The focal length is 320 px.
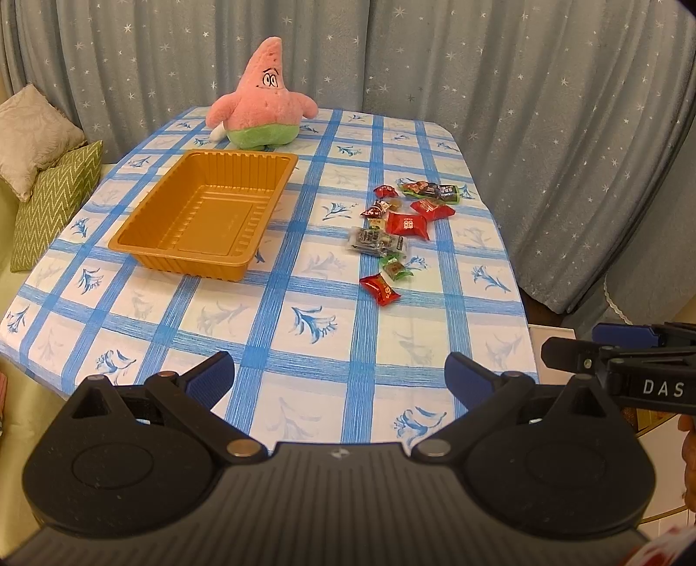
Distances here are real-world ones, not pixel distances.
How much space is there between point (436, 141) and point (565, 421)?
0.812 metres

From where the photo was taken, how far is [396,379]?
0.330m

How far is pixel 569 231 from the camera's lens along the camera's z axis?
1.093 m

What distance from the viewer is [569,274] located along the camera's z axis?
118.5 centimetres

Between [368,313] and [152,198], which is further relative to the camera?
[152,198]

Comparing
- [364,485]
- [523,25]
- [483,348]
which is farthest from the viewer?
[523,25]

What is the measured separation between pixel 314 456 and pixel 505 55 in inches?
42.14

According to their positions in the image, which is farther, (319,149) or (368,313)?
(319,149)

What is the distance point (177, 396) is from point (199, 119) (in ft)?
2.975

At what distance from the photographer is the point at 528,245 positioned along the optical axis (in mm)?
1210

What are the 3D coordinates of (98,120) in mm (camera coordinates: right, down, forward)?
(-952, -614, 910)

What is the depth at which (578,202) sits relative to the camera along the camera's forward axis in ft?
3.289

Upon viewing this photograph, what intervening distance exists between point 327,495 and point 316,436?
10.35 inches

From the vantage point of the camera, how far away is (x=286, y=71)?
855mm

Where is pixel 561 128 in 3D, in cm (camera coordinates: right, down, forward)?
(70.8, -47.1, 77.6)

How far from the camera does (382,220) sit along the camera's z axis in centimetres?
49.3

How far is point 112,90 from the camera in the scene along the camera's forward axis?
836 mm

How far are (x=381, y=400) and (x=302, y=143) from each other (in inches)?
22.56

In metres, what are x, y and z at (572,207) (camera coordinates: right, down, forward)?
(0.928, -0.273, 1.031)

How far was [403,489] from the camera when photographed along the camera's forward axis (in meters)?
0.048

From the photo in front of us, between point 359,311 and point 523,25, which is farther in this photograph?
point 523,25

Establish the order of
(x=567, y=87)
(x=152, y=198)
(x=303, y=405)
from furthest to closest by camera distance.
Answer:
(x=567, y=87) → (x=152, y=198) → (x=303, y=405)

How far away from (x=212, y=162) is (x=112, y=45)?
2.658 feet
